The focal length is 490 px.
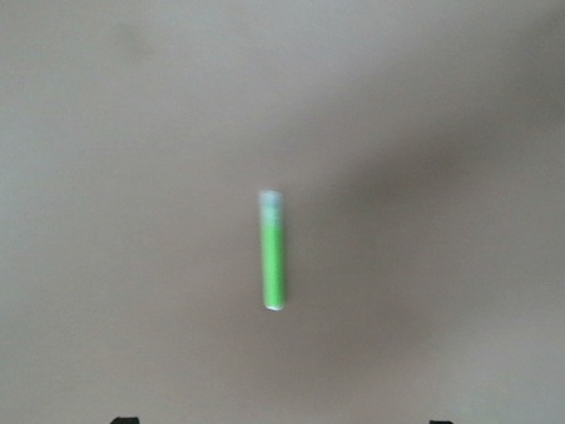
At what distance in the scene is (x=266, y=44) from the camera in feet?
1.41

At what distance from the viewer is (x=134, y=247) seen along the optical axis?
52.0cm

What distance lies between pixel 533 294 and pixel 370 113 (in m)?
0.26

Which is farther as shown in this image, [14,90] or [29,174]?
[29,174]

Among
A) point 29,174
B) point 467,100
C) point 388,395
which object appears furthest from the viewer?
point 388,395

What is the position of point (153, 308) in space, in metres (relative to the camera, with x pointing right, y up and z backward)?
(-0.144, -0.109, -0.548)

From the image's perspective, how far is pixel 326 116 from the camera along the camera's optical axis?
44.6 centimetres

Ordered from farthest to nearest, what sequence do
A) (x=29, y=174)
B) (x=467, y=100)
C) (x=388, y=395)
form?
(x=388, y=395) > (x=29, y=174) > (x=467, y=100)

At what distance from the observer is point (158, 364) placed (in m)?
0.58

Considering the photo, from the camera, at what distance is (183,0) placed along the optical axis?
0.42 meters

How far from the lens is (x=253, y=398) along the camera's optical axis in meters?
0.58

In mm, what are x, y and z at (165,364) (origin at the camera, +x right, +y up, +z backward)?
(-138, -183, -578)

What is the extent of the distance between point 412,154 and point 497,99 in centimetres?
8.7

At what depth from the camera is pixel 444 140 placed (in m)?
0.44

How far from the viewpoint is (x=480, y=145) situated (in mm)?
440

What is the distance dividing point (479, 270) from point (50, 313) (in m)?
0.48

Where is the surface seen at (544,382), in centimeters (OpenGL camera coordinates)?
(30.5, -19.8, -52.9)

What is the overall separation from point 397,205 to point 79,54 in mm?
321

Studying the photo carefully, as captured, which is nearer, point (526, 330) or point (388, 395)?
point (526, 330)

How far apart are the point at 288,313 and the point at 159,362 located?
0.568 ft

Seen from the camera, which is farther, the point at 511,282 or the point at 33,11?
the point at 511,282

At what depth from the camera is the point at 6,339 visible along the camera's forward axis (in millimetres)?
588

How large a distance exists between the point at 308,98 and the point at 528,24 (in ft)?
0.63
